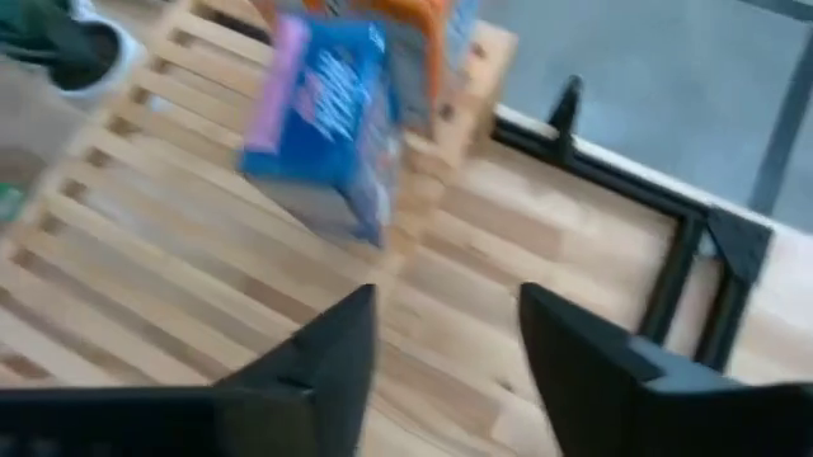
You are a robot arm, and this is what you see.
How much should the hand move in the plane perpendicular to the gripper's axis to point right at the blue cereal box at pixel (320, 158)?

left: 4.4cm / up: 2.7cm

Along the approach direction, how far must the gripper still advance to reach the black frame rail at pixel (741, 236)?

~27.1cm

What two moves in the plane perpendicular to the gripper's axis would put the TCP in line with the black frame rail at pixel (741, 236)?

right: 30.5cm / down: 9.0cm

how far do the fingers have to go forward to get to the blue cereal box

~5.2cm

